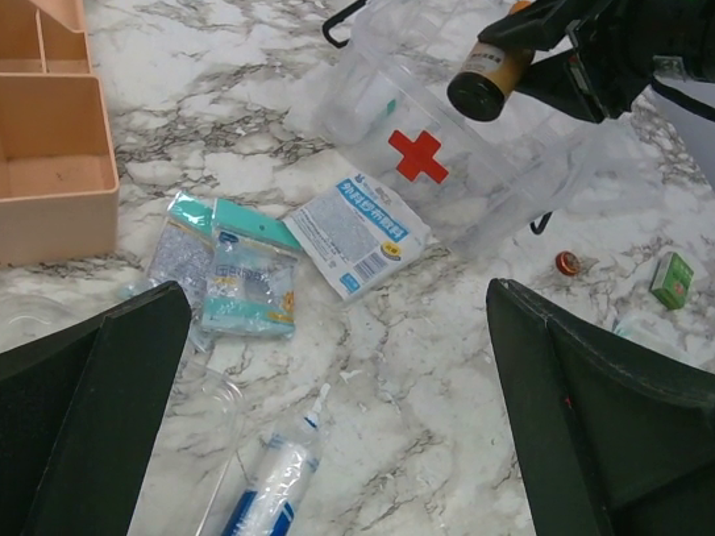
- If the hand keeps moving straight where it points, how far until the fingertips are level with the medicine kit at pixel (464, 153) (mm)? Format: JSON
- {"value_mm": 219}
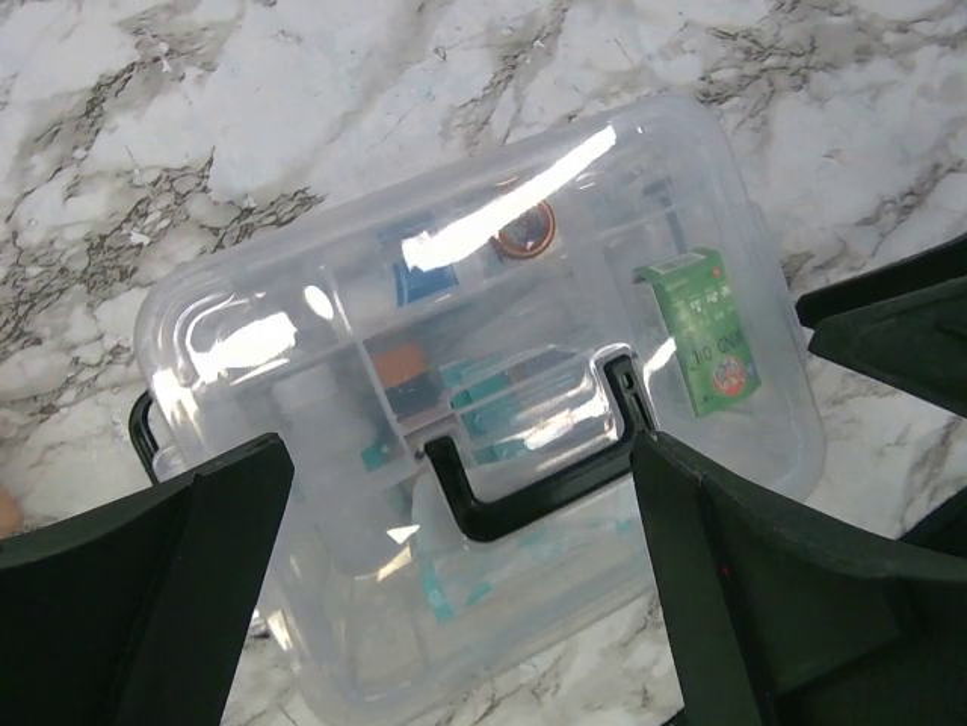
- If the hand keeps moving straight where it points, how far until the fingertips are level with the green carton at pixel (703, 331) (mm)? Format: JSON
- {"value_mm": 72}
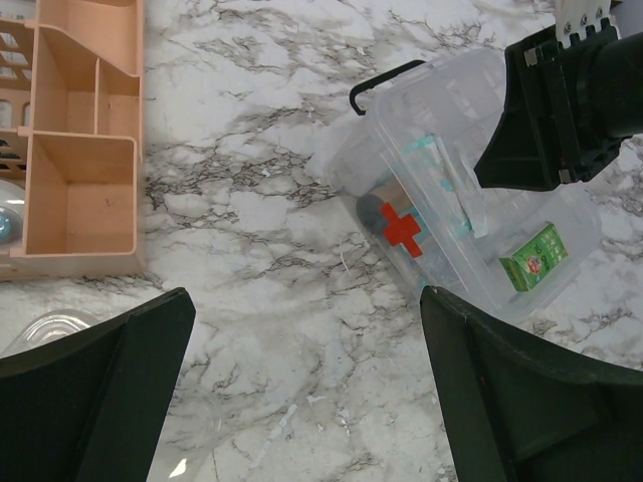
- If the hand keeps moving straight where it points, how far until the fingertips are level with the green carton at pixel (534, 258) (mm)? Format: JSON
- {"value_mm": 116}
